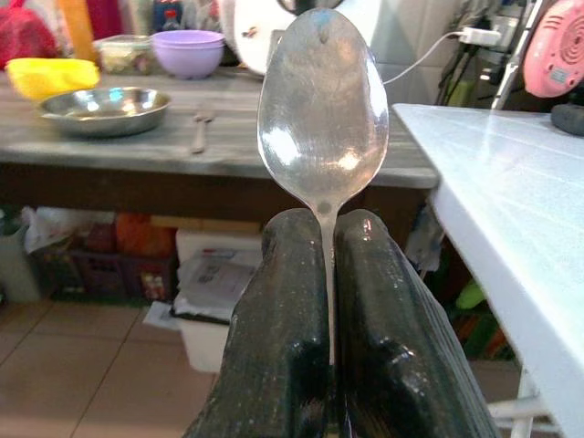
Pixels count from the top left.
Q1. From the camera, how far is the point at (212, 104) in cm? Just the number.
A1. 58.4

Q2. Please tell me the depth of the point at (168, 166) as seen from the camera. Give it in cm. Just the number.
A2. 40.1

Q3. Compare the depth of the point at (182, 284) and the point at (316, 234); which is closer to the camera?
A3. point at (316, 234)

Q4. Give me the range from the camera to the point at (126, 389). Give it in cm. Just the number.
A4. 91.1

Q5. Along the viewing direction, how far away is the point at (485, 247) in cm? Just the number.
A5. 30.1

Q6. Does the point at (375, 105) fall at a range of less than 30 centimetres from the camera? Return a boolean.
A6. True

